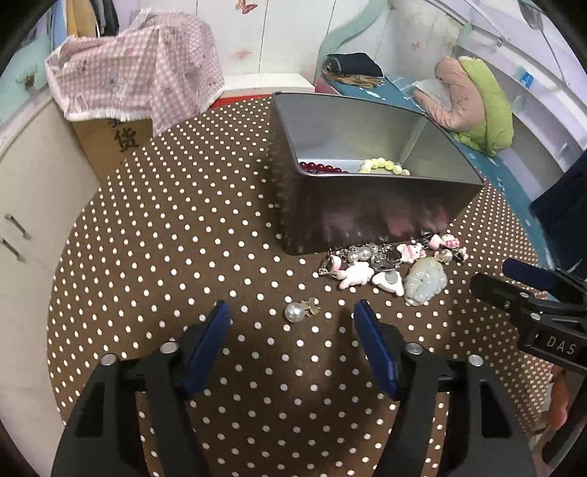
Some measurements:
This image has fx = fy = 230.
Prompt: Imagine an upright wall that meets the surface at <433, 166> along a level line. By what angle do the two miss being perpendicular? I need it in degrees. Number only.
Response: 88

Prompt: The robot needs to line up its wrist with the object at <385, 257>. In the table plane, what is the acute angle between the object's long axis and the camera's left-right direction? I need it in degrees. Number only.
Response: 7

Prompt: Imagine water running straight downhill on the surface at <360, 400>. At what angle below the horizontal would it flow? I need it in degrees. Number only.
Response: 0

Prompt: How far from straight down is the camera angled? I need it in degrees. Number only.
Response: 33

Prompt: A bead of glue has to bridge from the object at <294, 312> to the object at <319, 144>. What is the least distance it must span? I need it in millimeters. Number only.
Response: 29

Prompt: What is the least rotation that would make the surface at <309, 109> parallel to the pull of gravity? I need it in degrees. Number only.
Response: 1

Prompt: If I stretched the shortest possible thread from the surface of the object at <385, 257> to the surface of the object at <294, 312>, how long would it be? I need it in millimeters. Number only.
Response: 16

